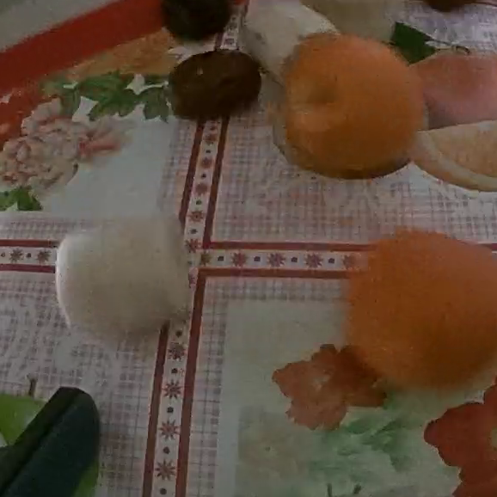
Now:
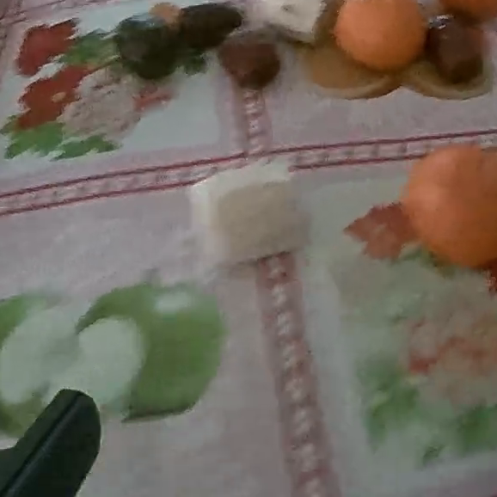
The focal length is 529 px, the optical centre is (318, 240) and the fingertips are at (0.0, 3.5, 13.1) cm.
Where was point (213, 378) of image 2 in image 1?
out of view
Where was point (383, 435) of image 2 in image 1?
out of view
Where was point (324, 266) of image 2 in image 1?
[236, 422]
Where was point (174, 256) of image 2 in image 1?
[63, 366]
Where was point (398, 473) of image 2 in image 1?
out of view
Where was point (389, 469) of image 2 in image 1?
out of view
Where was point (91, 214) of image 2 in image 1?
out of view
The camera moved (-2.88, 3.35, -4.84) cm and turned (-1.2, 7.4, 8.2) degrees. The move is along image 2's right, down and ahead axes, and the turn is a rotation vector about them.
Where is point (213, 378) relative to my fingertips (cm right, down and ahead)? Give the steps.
Same point in image 1: out of view, so can't triangulate
Estimated depth ~ 13.8 cm
Right of the camera ~ -2.8 cm
Down from the camera ~ 3.8 cm
From the fingertips = (right, down, depth) - fingertips = (-2.8, 3.8, 13.8) - (0.0, 3.5, 13.1) = (-2.8, 0.3, 0.7) cm
If I closed now, would that point be between the fingertips? maybe
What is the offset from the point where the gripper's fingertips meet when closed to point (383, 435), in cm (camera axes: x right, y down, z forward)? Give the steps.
Same point in image 1: out of view, so can't triangulate
Estimated depth ~ 13.1 cm
Right of the camera ~ 1.7 cm
Down from the camera ~ 5.1 cm
From the fingertips = (right, down, depth) - fingertips = (1.7, 5.1, 13.1) - (0.0, 3.5, 13.1) = (1.7, 1.6, 0.0) cm
If I closed now, would that point be between the fingertips? maybe
